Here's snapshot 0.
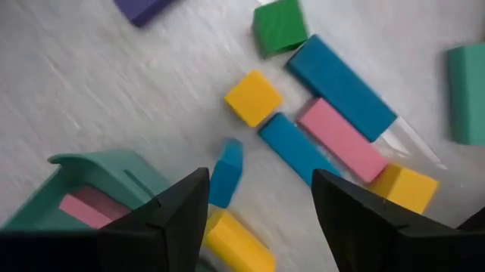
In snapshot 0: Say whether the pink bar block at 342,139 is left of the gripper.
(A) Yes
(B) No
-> B
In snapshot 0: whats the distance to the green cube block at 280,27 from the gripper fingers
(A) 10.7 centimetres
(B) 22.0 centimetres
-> A
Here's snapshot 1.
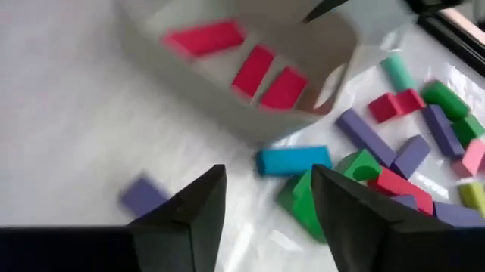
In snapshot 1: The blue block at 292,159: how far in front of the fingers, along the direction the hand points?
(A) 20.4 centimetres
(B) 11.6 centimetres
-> B
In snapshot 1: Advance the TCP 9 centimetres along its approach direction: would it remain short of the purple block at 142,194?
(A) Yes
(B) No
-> B
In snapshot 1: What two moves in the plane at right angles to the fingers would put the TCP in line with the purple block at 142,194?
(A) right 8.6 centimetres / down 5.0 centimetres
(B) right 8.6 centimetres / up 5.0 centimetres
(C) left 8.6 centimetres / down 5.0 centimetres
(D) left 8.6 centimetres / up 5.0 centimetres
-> C
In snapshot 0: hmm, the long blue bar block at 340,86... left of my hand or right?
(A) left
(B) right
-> B
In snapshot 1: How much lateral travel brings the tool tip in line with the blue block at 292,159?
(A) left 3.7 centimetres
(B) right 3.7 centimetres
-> B
